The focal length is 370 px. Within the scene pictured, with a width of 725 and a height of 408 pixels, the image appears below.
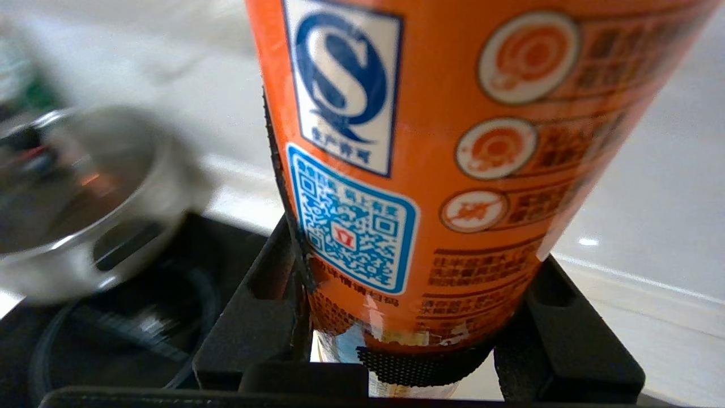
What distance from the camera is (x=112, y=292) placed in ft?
1.462

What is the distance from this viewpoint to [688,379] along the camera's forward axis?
1.239 ft

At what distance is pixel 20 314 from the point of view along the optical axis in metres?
0.430

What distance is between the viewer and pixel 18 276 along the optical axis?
0.367 m

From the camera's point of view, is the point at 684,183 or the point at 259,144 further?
the point at 259,144

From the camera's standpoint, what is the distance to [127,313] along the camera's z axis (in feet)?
1.408

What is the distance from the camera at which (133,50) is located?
18.05 inches

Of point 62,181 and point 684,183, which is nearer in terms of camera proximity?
point 684,183

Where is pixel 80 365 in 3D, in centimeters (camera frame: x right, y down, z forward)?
(-30.5, 16.9, 39.0)

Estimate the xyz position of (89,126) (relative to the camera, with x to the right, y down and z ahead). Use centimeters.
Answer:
(-37.5, -11.2, 49.5)

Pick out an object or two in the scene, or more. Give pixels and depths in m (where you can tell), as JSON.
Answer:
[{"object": "orange labelled bottle", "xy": [452, 113]}, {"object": "steel pot", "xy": [73, 192], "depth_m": 0.462}]

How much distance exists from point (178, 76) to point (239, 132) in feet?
0.326

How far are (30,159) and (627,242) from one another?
0.669 metres

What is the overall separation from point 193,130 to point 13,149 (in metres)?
0.192

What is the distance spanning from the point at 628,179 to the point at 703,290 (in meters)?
0.179

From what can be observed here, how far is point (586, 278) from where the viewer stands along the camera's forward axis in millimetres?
445

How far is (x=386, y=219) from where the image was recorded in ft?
0.163
